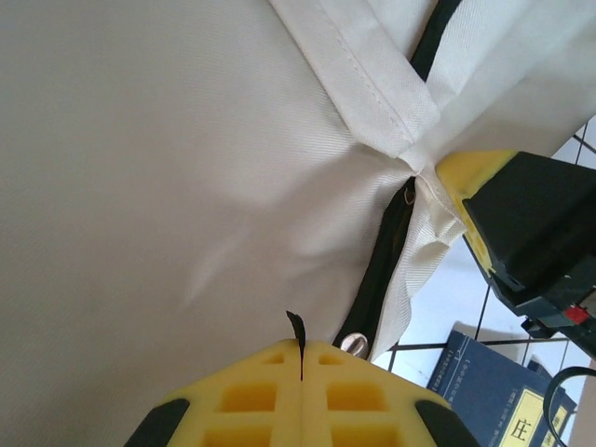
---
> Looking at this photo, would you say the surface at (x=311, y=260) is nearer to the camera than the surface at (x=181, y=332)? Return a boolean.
False
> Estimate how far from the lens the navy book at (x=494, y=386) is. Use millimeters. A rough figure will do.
293 millimetres.
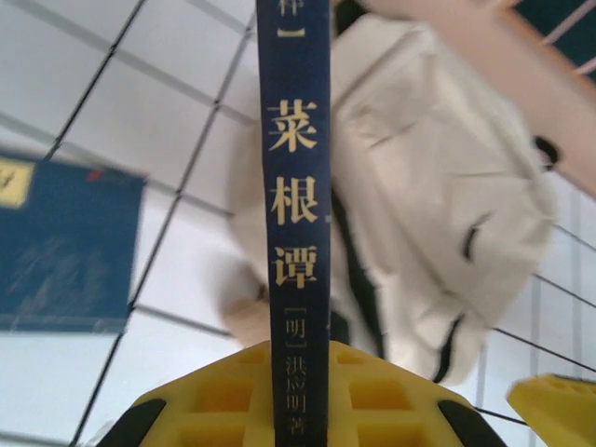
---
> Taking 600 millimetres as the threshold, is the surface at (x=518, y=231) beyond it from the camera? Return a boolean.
False
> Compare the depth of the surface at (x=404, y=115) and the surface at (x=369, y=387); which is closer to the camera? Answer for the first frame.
The surface at (x=369, y=387).
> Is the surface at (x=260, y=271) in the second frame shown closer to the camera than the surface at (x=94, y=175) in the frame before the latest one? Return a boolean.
False
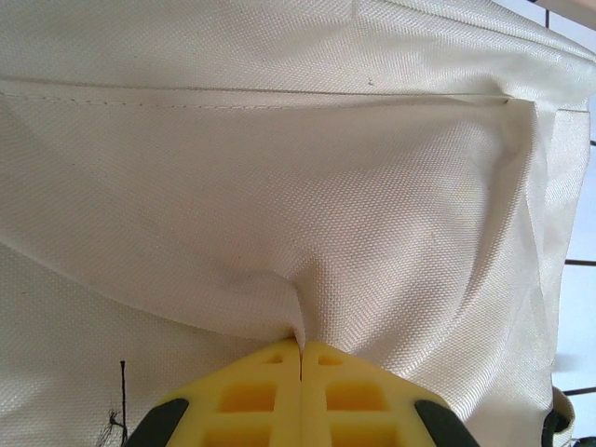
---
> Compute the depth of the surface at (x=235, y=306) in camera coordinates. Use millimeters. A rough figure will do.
94 millimetres.
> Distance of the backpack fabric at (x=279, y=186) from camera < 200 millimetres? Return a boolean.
True
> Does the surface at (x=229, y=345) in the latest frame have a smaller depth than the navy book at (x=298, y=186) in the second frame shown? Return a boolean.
False
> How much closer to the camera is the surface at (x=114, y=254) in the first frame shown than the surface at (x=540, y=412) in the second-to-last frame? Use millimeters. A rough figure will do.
98 millimetres.
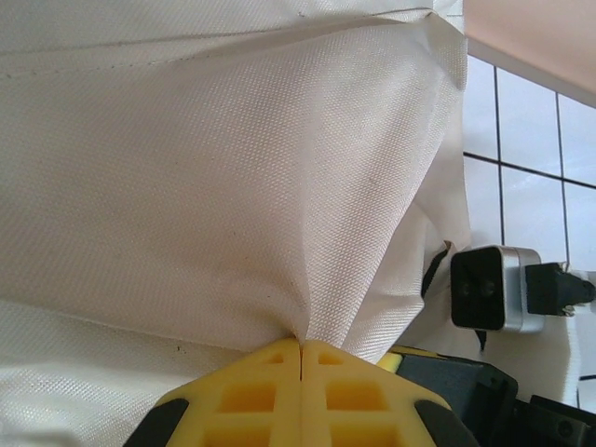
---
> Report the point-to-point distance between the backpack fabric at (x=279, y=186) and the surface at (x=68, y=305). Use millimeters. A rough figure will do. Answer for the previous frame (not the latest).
63 millimetres.
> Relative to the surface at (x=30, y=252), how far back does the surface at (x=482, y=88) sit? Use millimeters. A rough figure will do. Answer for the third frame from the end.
217 millimetres.
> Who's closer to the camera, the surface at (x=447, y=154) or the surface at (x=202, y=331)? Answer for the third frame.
The surface at (x=202, y=331).
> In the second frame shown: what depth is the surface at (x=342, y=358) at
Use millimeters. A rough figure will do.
81 millimetres.
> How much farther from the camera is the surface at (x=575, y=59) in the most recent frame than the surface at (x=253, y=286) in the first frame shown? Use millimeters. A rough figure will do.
220 millimetres.
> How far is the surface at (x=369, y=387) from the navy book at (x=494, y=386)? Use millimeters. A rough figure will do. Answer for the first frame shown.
282 millimetres.
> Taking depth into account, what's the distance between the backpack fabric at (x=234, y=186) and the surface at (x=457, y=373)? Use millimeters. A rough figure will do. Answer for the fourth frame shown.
114 millimetres.
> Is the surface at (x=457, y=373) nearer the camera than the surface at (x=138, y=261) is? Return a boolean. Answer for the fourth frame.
False
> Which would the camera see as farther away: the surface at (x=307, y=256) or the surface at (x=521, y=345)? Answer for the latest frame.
The surface at (x=521, y=345).
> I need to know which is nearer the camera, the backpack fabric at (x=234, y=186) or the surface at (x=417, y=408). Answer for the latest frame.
The surface at (x=417, y=408).
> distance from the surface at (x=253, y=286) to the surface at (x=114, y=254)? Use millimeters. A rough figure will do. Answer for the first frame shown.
61 millimetres.
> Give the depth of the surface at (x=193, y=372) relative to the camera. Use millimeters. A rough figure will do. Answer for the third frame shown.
95 millimetres.
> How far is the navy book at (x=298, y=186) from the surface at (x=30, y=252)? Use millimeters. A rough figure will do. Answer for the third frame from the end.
280 millimetres.
